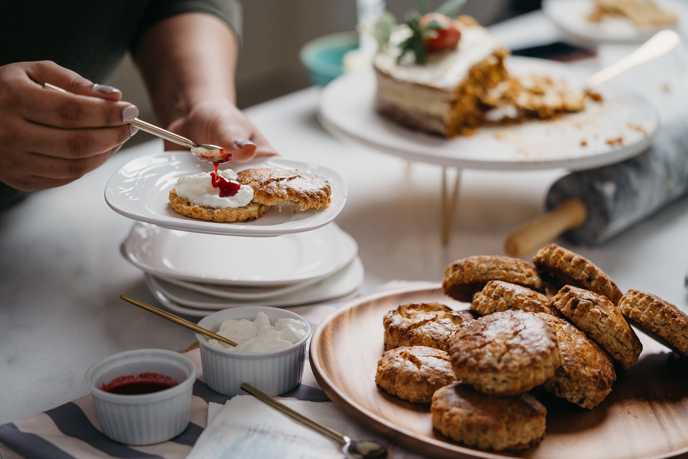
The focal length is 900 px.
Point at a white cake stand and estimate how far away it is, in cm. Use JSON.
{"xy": [497, 143], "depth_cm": 82.1}
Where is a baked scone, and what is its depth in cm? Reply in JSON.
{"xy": [488, 418], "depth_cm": 51.0}
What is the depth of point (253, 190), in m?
0.609
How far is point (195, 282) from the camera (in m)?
0.668
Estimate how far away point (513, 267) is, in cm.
61.0
